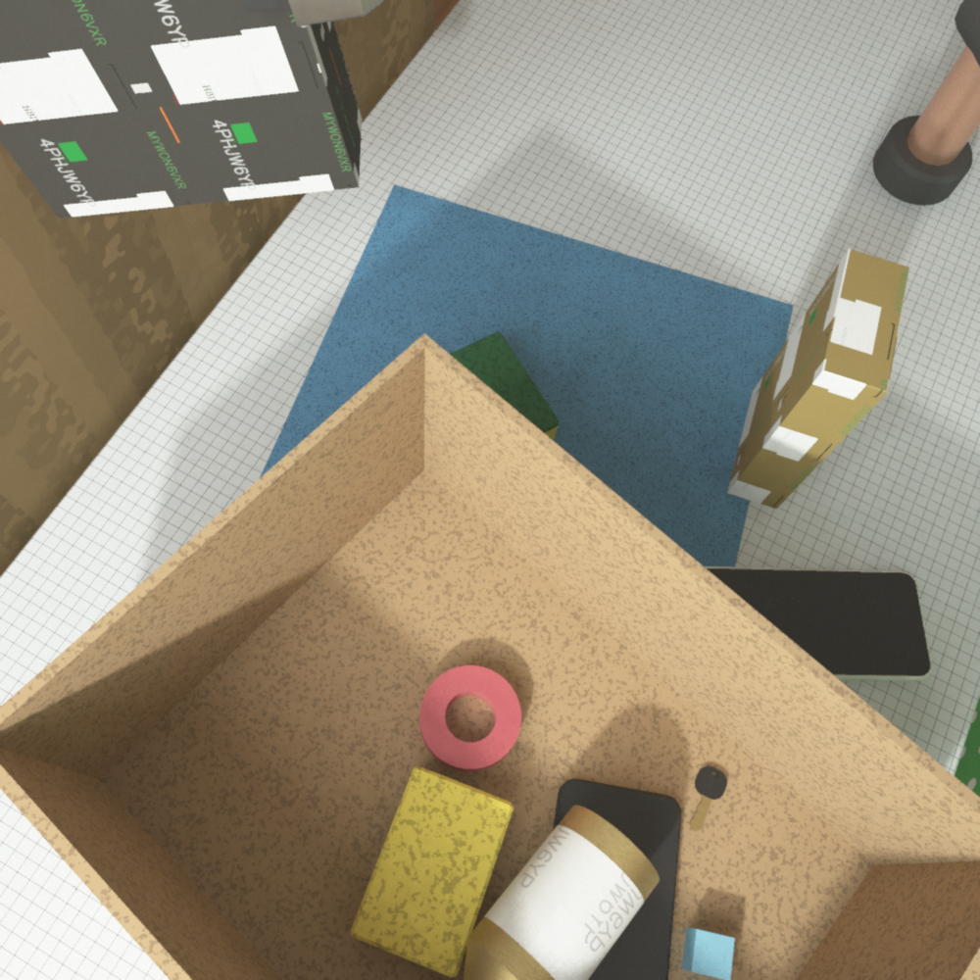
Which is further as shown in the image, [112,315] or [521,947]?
[112,315]

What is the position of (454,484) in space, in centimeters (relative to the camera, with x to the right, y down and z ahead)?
(-2.5, -0.4, 64.4)

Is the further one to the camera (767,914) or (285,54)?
(767,914)

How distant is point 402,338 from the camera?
2.337 feet

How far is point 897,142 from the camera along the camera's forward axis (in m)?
0.776

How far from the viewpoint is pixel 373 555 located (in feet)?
2.105

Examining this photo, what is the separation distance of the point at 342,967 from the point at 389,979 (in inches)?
1.11

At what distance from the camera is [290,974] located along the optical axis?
0.541m

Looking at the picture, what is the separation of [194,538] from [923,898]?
422 mm

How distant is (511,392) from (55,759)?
368 mm

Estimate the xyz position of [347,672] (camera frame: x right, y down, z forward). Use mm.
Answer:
(-93, 119, 610)

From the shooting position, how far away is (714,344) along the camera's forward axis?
72.9 centimetres

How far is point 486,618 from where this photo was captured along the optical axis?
2.066 feet

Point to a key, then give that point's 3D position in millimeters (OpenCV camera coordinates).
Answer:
(707, 793), at (137, 191, 592)

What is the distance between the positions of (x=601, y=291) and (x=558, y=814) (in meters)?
0.395

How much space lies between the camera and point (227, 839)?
1.859 ft

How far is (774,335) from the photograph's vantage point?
73.6cm

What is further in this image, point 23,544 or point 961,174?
point 23,544
